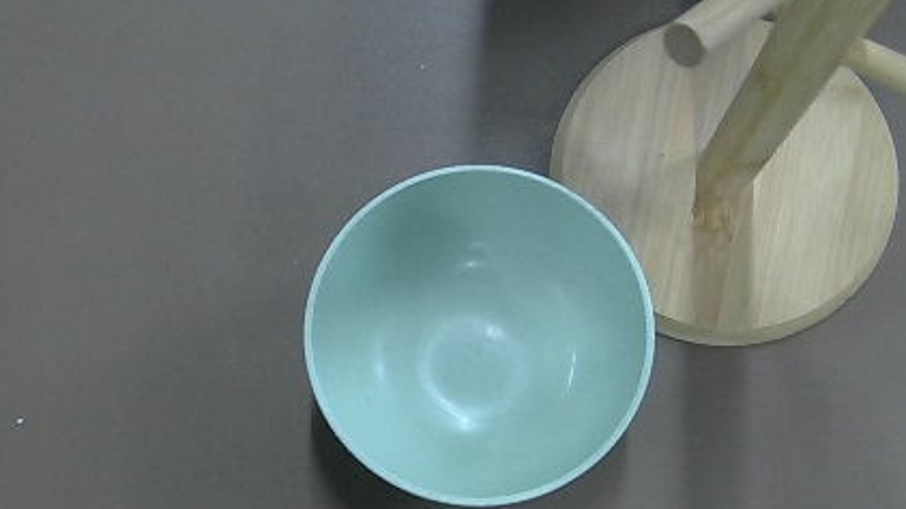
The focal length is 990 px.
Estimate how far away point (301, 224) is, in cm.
45.7
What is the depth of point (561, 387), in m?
0.42
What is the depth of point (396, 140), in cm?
46.2
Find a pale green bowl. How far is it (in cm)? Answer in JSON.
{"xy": [479, 318], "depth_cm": 43.5}
